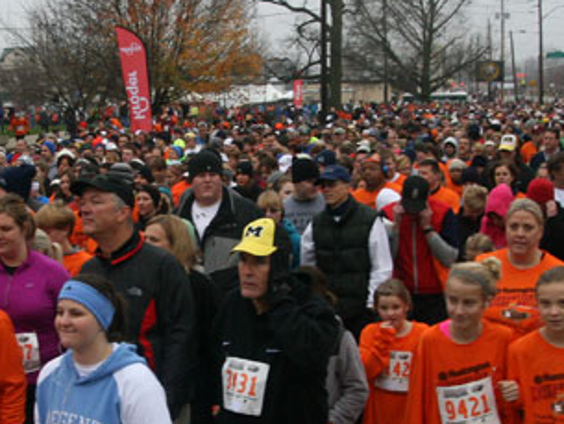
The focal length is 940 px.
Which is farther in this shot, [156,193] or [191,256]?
[156,193]

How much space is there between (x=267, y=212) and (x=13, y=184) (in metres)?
2.32

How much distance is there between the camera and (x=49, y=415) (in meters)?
3.47

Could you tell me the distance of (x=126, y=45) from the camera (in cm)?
1939

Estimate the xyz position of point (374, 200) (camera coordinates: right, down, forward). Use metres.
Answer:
(0.89, -0.10, 9.40)

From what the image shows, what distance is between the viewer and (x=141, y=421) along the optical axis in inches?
132

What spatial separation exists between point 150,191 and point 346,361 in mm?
3707

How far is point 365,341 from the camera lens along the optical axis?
214 inches

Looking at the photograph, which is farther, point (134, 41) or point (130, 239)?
point (134, 41)

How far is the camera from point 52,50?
4316 cm

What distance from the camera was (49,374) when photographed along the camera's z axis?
3.55 m

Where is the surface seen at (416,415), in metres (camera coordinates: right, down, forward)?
(0.61, 0.93, 4.31)

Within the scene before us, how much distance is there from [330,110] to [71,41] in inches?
456

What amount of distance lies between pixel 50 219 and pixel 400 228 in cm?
283

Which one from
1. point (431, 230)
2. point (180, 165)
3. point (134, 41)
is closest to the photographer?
point (431, 230)

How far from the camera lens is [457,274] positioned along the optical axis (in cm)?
431

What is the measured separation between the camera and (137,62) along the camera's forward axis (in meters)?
19.3

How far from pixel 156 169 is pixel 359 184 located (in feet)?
8.67

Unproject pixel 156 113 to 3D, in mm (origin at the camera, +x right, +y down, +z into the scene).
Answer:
(-5164, -3991, 38143)

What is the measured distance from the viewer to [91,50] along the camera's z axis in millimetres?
38776

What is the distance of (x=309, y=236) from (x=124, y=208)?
270 cm

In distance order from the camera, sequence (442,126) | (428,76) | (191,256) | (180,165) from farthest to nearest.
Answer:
(428,76), (442,126), (180,165), (191,256)
